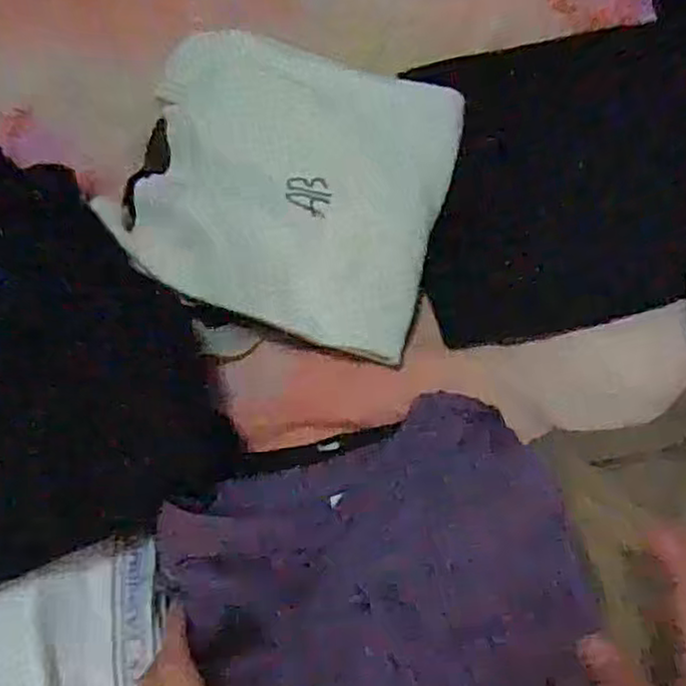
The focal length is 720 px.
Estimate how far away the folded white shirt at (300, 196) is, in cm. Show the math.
Opposite edges: (89, 203), (419, 296)
Real span ≈ 27.0 cm
Span in the image = √((419 − 89)² + (296 − 203)²) = 343 px
Distance from the camera = focal length × real span / span in the image = 720 × 27.0 / 343 = 56.7 cm
